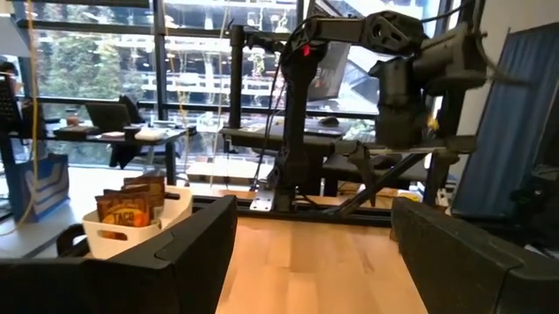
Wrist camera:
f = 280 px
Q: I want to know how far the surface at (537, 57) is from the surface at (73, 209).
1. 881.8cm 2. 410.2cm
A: 2
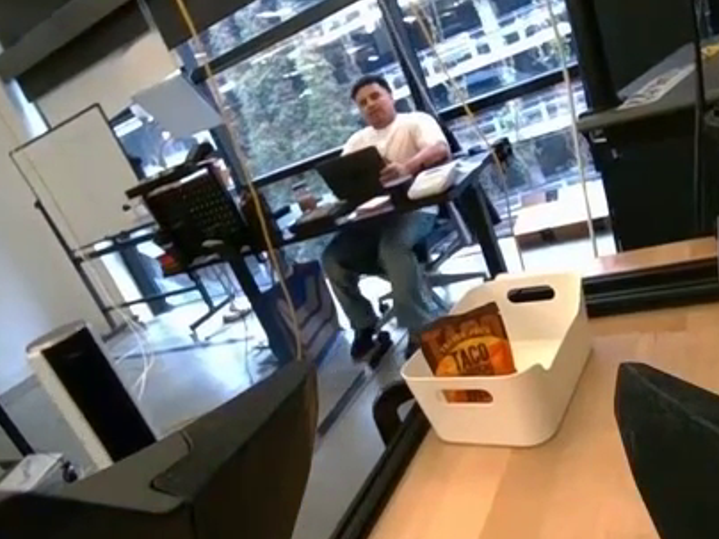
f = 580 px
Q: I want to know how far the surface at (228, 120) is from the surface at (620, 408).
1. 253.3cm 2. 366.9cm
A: 2
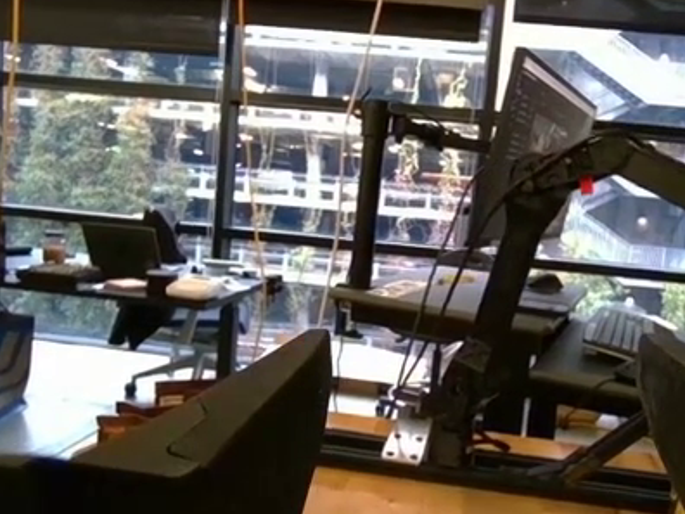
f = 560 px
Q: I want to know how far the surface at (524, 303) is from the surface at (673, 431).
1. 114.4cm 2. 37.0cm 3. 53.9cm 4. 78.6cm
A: 1
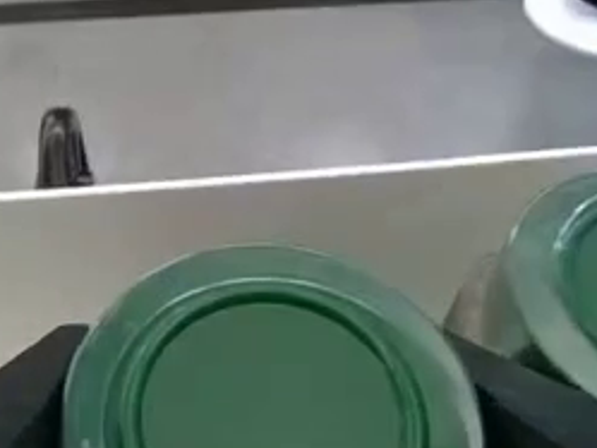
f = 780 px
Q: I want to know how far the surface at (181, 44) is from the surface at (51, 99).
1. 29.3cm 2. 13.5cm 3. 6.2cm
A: 1
